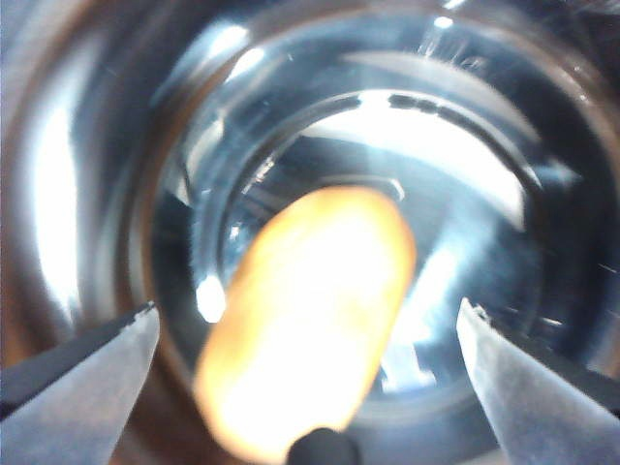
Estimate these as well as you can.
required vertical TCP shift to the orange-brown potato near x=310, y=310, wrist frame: Up: 1 cm
